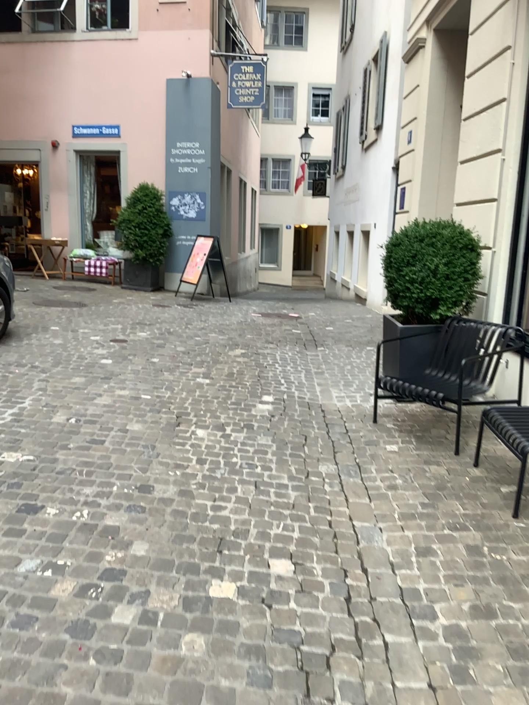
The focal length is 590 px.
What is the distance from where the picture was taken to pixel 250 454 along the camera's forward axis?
3.59 meters

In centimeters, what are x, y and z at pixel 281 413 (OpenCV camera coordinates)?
(13, 50, 432)

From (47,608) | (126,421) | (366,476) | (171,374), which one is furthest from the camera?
(171,374)

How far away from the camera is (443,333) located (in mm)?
4590

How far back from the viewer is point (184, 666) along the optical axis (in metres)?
1.91

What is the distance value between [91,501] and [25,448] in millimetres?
738

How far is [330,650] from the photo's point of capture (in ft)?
6.74

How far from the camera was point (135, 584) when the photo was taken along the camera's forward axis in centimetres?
227

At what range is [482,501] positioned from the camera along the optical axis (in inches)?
122

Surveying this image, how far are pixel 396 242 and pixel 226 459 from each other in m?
2.25

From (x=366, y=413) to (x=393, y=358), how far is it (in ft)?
1.58

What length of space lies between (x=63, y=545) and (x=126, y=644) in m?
0.64

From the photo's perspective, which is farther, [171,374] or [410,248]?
[171,374]

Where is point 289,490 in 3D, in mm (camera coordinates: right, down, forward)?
(140, 786, 3189)

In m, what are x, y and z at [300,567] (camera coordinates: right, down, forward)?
(0.16, 0.95, 2.51)

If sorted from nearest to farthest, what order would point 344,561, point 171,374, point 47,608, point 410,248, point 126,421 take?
point 47,608, point 344,561, point 126,421, point 410,248, point 171,374

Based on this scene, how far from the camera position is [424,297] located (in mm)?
4496

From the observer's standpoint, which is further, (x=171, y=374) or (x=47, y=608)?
(x=171, y=374)

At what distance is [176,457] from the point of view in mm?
3436

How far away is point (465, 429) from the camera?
402 centimetres

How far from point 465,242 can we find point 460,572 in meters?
2.65

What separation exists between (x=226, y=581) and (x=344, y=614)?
479 millimetres
